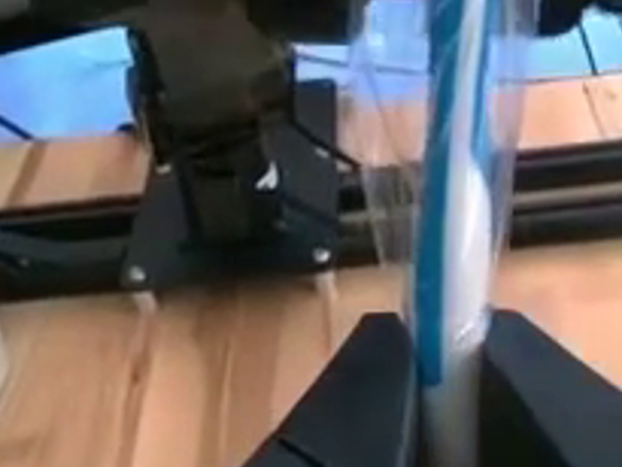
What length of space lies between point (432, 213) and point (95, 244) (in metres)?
0.54

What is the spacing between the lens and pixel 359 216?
0.60 m

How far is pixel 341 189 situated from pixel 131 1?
449 mm

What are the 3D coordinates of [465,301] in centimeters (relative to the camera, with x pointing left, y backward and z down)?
(-1.5, -9.3, 0.6)

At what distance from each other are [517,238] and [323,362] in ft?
0.46

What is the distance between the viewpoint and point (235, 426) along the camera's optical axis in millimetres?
505

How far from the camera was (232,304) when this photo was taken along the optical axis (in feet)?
1.89

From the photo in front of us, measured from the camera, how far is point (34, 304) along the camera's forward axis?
603 millimetres

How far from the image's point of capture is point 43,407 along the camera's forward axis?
536 millimetres

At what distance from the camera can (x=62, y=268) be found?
1.966ft

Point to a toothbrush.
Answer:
[435,86]

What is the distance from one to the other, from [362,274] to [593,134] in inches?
7.60

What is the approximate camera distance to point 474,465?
9.3 cm

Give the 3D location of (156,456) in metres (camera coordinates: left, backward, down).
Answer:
(0.076, -0.497, 0.110)

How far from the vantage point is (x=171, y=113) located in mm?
523
